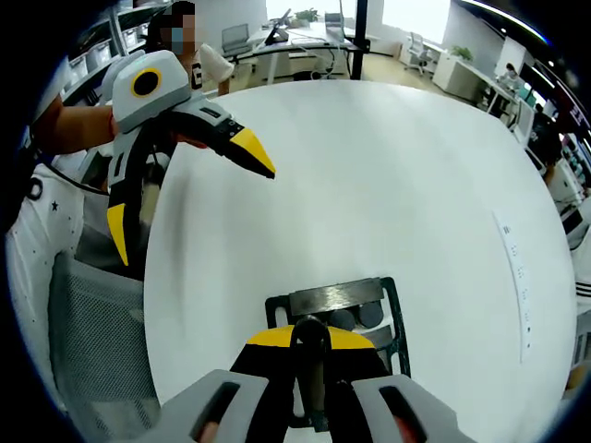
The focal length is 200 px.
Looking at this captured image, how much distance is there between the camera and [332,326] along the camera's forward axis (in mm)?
128

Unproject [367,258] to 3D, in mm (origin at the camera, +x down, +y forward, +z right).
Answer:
(29, 208, 69)

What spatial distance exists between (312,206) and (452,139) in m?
0.370

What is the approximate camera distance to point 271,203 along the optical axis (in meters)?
0.242

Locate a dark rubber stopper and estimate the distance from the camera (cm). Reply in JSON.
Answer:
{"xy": [311, 334], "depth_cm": 11.4}

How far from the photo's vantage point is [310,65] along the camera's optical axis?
1868 millimetres

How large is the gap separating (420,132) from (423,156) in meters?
0.083

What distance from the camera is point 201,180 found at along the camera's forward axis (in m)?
0.265

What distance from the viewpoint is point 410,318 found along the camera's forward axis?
17.7 centimetres

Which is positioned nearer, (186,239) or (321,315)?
(321,315)

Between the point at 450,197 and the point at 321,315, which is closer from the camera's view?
the point at 321,315

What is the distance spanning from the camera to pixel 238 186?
0.838 ft

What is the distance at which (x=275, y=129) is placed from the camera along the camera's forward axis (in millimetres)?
307

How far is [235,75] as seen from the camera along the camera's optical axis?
2067 mm

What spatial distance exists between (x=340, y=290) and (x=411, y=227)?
136 mm

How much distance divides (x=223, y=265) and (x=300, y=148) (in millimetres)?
204

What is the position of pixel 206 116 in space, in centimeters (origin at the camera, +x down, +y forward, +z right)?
(-10.3, 13.5, -8.7)

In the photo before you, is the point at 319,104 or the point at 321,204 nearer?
the point at 321,204
